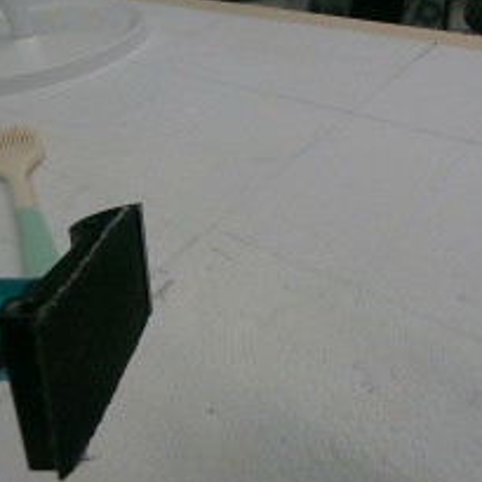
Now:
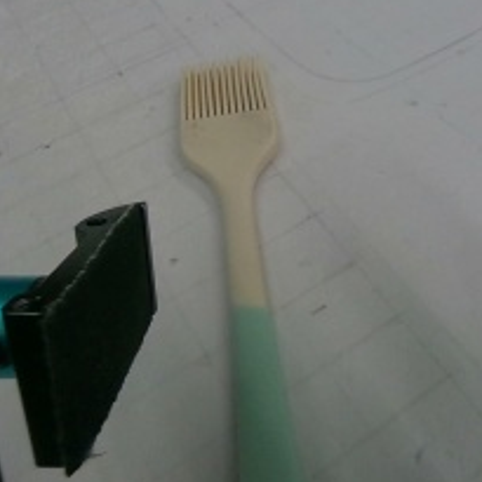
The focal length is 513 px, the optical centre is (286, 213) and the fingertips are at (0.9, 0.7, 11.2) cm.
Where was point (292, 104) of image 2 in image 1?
[51, 139]
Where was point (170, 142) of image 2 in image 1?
out of view
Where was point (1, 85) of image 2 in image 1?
out of view
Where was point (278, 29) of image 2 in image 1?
[41, 113]
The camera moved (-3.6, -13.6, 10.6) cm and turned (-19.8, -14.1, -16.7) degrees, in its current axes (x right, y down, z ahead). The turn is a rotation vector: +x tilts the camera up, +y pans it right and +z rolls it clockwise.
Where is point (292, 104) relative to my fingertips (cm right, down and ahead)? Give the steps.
Match in image 1: (51, 139)
Lens distortion: small
With the camera's turn undone = (51, 139) rotated by (19.8, 14.1, 16.7) degrees = (228, -98)
Disparity in y = -98 - 104 = -202 px
Pixels from centre = -98 - 213 = -311 px
Depth = (focal length * move down - pixels from centre * move ahead) / disparity = (513 * (-13.6) - (-311) * 10.6) / (-202) = (-6976.8 - (-3296.6)) / (-202) = -3680.2 / (-202) = 18.2 cm
Right of the camera = (x - centre x) * depth / focal length = (292 - 286) * 18.2 / 513 = 0.2 cm
Down from the camera = (y - centre y) * depth / focal length = (104 - 213) * 18.2 / 513 = -3.9 cm
From the fingertips = (right, down, depth) - fingertips = (0.2, -3.9, 18.2) - (0.9, 0.7, 11.2) = (-0.7, -4.6, 7.0) cm
Between the fingers? no
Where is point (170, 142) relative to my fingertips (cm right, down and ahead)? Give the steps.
Match in image 1: out of view, so can't triangulate
Depth by eye: about 17.5 cm
Right of the camera = (x - centre x) * depth / focal length = (170 - 286) * 17.5 / 513 = -4.0 cm
Down from the camera = (y - centre y) * depth / focal length = (142 - 213) * 17.5 / 513 = -2.4 cm
From the fingertips = (right, down, depth) - fingertips = (-4.0, -2.4, 17.5) - (0.9, 0.7, 11.2) = (-4.9, -3.1, 6.3) cm
Between the fingers? no
